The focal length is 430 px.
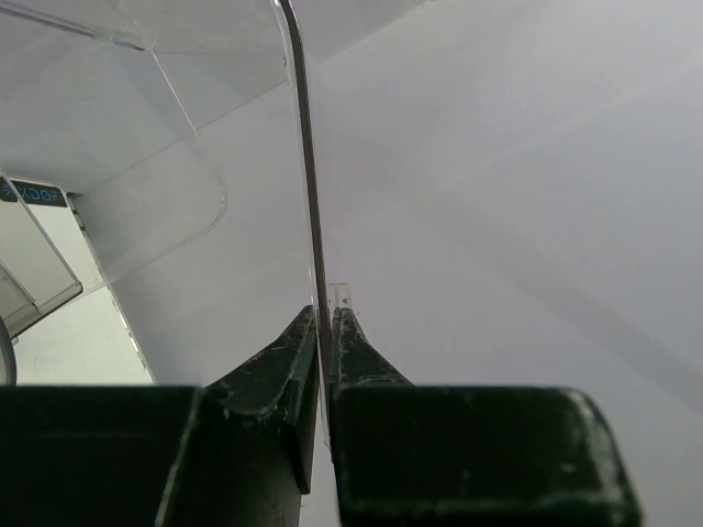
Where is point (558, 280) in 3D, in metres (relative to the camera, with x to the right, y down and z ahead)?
(0.304, 0.018, 0.605)

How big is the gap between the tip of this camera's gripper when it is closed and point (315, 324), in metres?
0.024

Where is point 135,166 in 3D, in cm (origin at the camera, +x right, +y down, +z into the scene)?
(-33.9, -16.6, 70.0)

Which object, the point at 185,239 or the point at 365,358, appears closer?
the point at 365,358

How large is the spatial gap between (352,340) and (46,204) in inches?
25.89

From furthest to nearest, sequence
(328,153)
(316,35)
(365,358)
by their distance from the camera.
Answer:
(328,153), (316,35), (365,358)

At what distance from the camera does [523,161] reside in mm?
612

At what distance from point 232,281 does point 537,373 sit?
0.476m

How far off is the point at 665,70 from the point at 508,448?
757 mm

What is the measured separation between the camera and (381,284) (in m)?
0.646

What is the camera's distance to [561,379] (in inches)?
23.79

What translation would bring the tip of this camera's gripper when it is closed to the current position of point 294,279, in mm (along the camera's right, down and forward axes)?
(-69, 1, 518)

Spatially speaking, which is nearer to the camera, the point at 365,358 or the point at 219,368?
the point at 365,358

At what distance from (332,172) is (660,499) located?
65.2 centimetres

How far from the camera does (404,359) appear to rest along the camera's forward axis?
2.110 feet

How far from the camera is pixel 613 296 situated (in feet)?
1.947

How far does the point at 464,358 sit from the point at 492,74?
0.414 metres

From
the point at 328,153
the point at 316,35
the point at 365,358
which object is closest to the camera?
the point at 365,358

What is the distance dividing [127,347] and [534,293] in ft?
1.947

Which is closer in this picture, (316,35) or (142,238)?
(316,35)

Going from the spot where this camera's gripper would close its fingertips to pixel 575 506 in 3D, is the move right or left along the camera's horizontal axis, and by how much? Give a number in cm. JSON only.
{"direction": "right", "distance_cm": 2.1}

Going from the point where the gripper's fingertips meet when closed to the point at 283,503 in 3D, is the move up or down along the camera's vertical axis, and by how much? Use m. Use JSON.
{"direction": "down", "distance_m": 0.023}

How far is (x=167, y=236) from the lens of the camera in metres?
0.696

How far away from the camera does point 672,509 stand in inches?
23.13

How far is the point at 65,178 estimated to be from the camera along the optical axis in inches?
25.10

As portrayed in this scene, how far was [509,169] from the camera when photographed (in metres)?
0.615

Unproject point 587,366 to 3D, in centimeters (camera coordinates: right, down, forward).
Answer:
(34.2, 13.8, 60.0)
